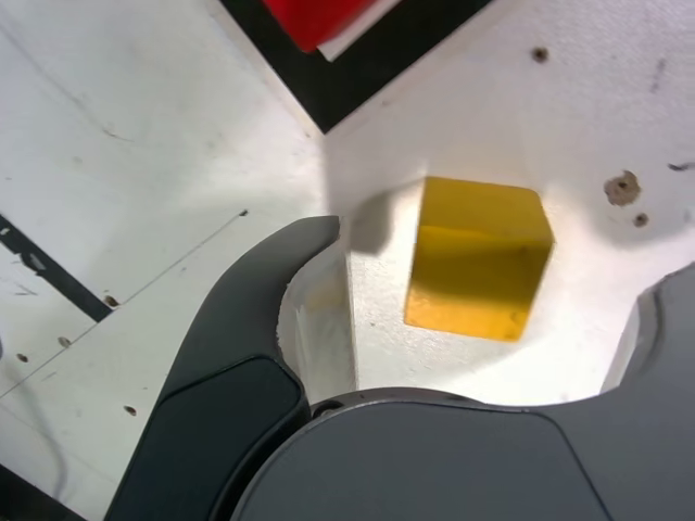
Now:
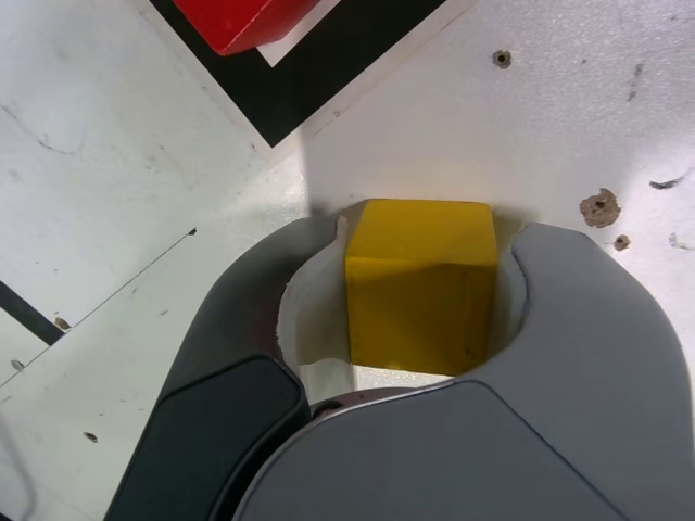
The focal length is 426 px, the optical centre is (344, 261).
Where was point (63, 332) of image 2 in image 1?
[111, 310]
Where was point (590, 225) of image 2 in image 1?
[612, 203]
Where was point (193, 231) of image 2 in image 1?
[244, 213]
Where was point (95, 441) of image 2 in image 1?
[133, 414]
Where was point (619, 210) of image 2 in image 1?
[639, 190]
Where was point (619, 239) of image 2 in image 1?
[639, 217]
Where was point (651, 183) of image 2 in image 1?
[669, 166]
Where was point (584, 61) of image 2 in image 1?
[613, 56]
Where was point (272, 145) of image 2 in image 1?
[324, 133]
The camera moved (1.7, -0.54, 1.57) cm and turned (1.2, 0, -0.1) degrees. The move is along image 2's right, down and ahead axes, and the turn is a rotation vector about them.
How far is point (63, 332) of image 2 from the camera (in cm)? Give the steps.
In image 1: (111, 310)
Lens distortion: small
With the camera's turn undone = (111, 310) rotated by (-1.2, 0, 0.1) degrees = (110, 319)
Disparity in x = 110 − 63 = 47 px
Pixels from centre = 110 − 344 = -234 px
Depth = (focal length × move right − pixels from centre × move ahead) ÷ disparity = (426 × 1.7 − (-234) × 1.57) ÷ 47 = (724.2 − (-367.38)) ÷ 47 = 1091.58 ÷ 47 = 23.2 cm
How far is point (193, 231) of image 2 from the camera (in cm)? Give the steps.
In image 1: (244, 213)
Lens distortion: small
With the camera's turn undone = (244, 213) rotated by (-1.2, 0, 0.1) degrees = (244, 222)
Disparity in x = 244 − 193 = 51 px
Pixels from centre = 244 − 344 = -100 px
Depth = (focal length × move right − pixels from centre × move ahead) ÷ disparity = (426 × 1.7 − (-100) × 1.57) ÷ 51 = (724.2 − (-157)) ÷ 51 = 881.2 ÷ 51 = 17.3 cm
